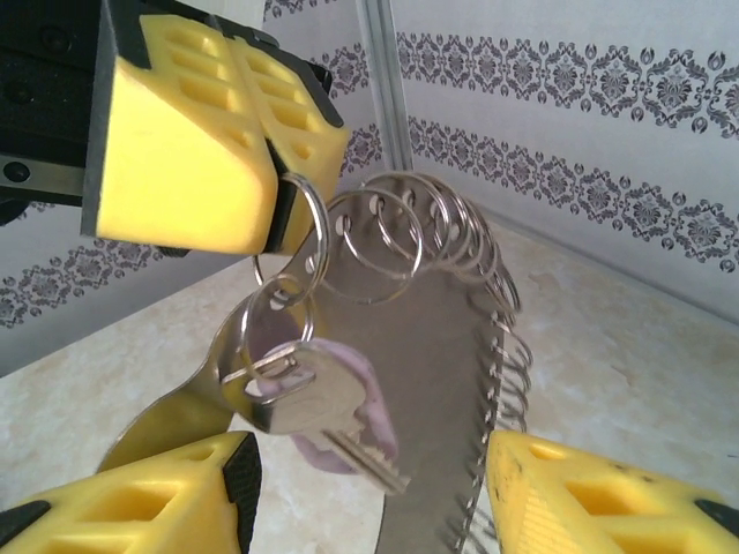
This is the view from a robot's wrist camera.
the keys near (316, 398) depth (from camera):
9.2 centimeters.
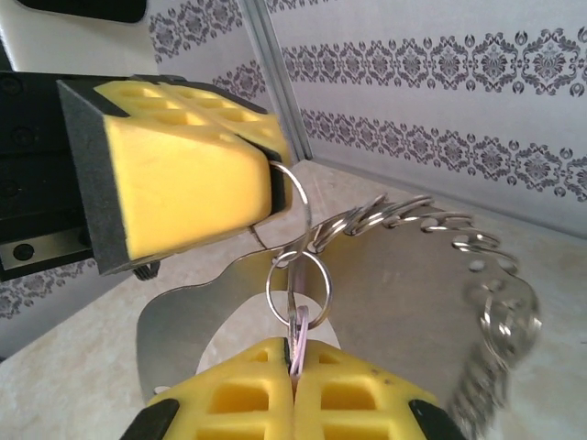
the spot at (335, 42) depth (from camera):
61.2 centimeters.
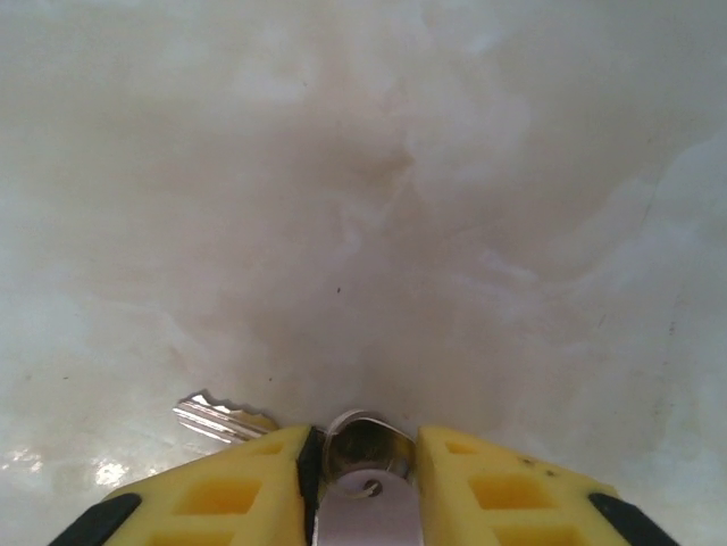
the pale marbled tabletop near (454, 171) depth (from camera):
9.3 centimeters.
